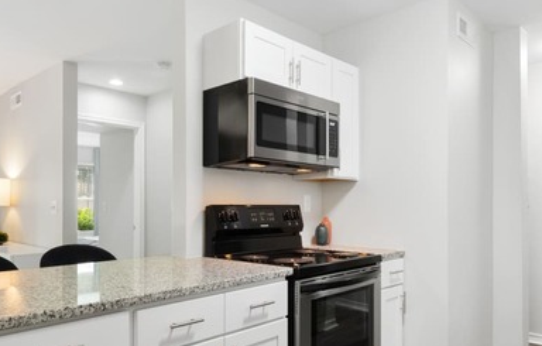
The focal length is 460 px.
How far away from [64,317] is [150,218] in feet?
13.2

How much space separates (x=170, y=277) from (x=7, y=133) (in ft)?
14.5

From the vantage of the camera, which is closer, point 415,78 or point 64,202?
point 415,78

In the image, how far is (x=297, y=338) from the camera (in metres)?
2.00

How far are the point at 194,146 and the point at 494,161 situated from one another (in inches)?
88.8

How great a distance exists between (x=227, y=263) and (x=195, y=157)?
0.65 m

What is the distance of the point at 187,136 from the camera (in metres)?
2.49

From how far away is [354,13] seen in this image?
310 centimetres

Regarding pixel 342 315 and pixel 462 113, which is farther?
pixel 462 113

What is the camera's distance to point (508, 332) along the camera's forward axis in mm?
3222

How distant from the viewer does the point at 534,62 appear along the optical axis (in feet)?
13.5

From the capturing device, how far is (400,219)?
294 centimetres

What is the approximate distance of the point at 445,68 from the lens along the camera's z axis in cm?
279

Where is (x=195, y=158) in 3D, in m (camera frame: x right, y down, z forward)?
(-0.42, -0.07, 2.51)

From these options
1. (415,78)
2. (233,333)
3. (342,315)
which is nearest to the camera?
(233,333)

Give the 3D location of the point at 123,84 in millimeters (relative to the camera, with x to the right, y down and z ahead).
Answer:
(-1552, -922, 4857)

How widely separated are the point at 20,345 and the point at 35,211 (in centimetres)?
376

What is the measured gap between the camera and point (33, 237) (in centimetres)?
454

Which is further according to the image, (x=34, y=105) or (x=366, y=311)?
(x=34, y=105)

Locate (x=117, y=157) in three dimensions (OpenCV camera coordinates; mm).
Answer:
(-1865, -178, 5552)

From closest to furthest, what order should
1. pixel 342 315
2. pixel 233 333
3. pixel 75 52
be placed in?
pixel 233 333
pixel 342 315
pixel 75 52

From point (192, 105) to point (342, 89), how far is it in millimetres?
1045

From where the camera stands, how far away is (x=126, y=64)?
4.21 meters
